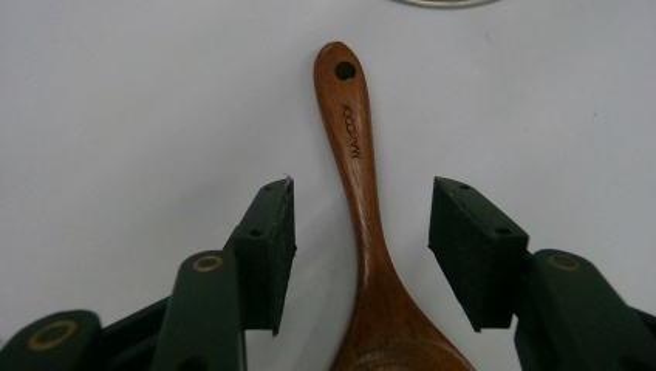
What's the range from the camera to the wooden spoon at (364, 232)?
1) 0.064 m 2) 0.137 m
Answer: 2)
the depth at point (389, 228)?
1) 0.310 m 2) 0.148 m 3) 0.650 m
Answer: 2)
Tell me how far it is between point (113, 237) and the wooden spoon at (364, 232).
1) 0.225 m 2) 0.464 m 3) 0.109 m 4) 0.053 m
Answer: 3)
